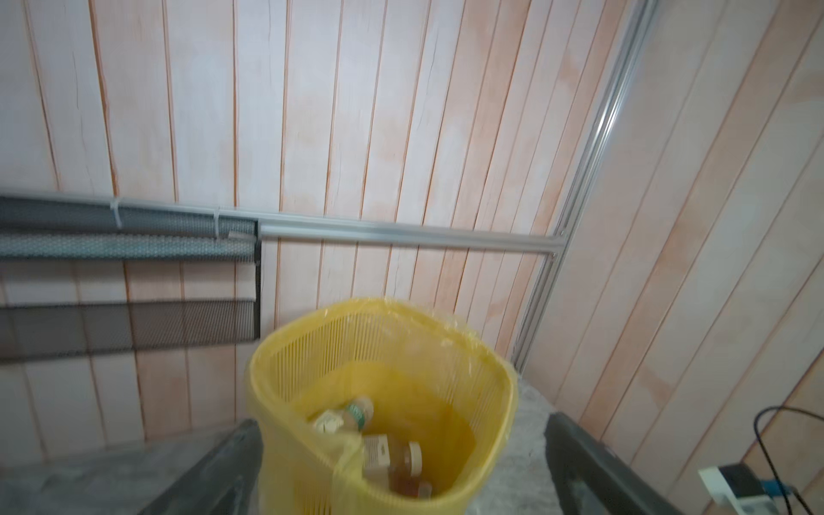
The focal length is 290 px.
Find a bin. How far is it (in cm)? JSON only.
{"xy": [370, 347], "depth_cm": 45.6}
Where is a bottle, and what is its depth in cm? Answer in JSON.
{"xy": [350, 419], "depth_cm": 43.0}
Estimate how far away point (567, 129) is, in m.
0.688
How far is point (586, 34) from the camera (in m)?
0.615
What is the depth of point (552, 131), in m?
0.675
